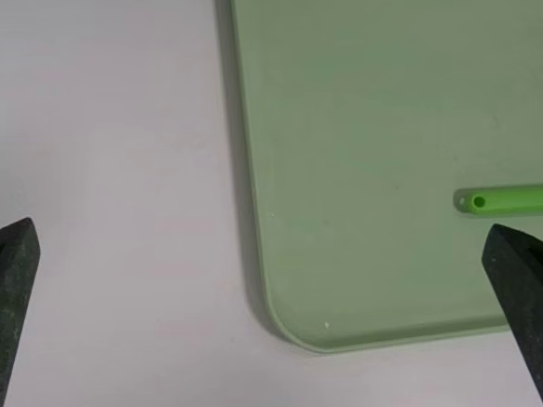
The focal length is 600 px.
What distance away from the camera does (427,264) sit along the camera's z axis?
13.81 inches

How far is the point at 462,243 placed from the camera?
0.360 metres

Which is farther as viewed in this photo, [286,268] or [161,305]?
[286,268]

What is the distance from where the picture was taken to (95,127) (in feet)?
1.023

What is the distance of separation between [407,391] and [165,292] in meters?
0.146

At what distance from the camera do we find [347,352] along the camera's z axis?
32.9 centimetres

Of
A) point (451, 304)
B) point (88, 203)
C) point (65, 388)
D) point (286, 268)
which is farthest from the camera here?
point (451, 304)

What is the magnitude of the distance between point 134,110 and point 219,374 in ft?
0.481

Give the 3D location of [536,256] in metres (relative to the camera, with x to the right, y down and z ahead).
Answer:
(0.048, 0.010, 0.113)

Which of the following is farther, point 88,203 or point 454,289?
point 454,289

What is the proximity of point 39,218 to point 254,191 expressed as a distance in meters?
0.112

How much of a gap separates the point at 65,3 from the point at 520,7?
0.277m

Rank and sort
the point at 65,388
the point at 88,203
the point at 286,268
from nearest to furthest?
the point at 65,388
the point at 88,203
the point at 286,268

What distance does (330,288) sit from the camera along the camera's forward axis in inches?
13.03

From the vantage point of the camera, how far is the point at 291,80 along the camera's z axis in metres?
0.348

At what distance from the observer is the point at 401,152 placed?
35.9 cm

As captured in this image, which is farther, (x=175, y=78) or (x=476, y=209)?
(x=476, y=209)

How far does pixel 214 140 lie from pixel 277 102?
4.2 centimetres

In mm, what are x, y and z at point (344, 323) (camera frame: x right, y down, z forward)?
(39, 66, 330)

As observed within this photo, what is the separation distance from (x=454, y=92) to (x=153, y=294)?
0.216 meters

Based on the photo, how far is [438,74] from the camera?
1.234ft

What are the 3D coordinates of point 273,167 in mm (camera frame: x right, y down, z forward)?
(0, -19, 334)

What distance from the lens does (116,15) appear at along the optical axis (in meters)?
0.327
